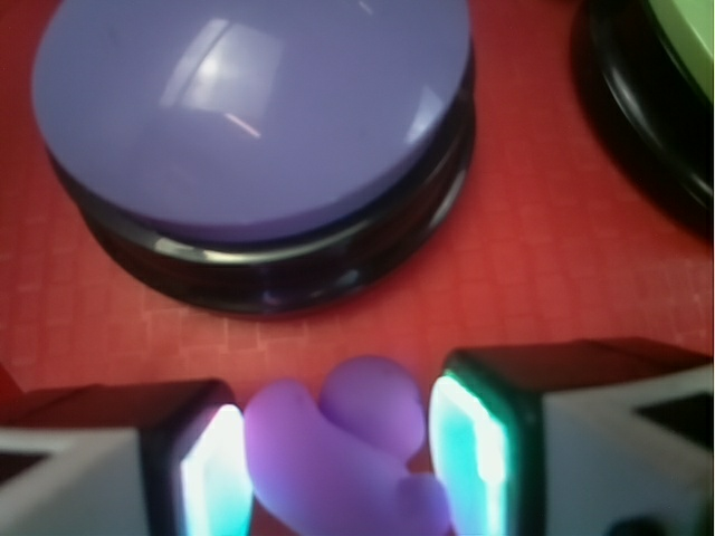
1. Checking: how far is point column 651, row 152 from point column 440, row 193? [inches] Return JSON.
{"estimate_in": 2}
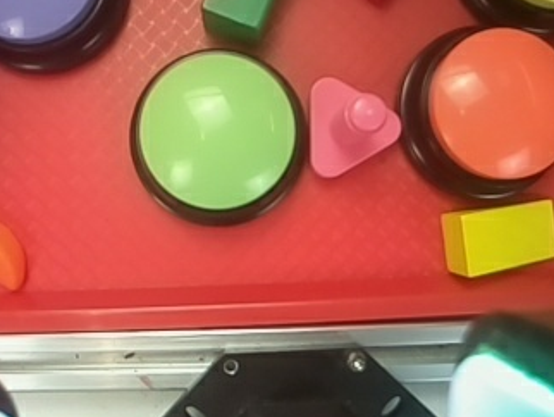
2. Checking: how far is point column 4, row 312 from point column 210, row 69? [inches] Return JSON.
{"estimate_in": 6}
